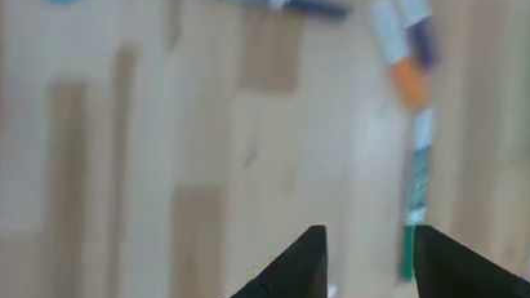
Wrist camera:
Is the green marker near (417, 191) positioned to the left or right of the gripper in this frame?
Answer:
Right, judging by the image.
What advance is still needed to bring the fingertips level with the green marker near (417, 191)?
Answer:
8.3 inches ahead.
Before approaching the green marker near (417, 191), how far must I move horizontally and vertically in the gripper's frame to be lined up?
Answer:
You'd move 2.3 inches right and 3.2 inches down.
